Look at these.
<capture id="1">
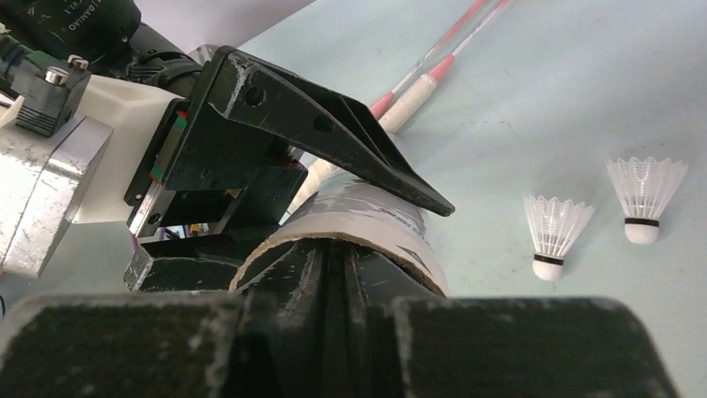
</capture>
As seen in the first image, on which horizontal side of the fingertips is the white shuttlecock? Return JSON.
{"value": "right"}
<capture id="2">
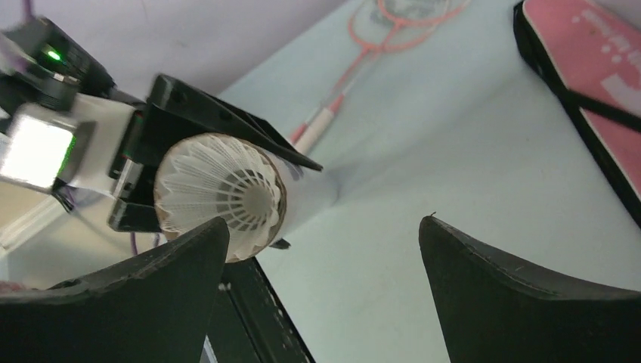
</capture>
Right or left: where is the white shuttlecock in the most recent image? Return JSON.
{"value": "left"}
